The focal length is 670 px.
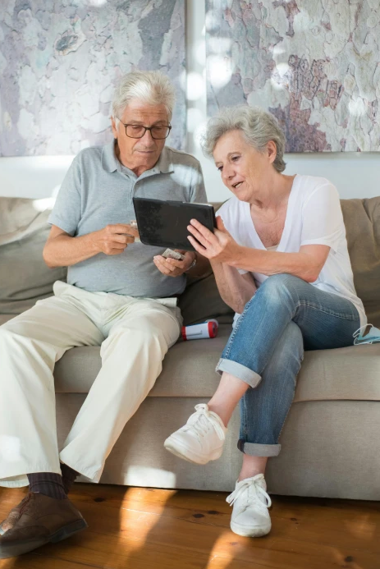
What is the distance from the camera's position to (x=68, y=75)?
9.59 ft

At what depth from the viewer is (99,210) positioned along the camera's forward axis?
213cm

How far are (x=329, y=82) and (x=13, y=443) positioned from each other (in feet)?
5.97

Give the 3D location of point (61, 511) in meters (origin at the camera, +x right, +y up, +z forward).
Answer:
(-0.30, -0.52, 1.56)

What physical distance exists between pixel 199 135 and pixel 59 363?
1.35m

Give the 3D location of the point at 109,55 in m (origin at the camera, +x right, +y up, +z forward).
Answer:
(-0.35, 0.99, 2.86)

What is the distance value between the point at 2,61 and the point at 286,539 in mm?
2408

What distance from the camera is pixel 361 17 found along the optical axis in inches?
101

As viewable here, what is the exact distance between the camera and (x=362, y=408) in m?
1.75

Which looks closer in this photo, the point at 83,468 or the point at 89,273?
the point at 83,468

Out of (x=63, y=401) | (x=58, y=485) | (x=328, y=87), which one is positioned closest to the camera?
(x=58, y=485)

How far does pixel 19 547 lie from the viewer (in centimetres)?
148

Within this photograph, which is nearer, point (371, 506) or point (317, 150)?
point (371, 506)

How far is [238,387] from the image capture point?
1.64m

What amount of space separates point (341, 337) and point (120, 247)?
672 mm

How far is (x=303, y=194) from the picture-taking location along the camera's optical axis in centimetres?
191

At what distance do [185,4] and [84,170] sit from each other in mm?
1045

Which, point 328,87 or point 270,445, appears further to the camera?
point 328,87

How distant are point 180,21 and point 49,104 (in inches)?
27.0

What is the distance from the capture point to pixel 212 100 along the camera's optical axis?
2.76 m

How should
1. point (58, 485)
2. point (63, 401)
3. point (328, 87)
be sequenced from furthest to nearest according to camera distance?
point (328, 87)
point (63, 401)
point (58, 485)

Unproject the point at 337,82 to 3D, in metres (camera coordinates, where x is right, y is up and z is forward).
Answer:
(0.58, 0.79, 2.60)

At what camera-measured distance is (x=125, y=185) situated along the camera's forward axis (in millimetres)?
2139
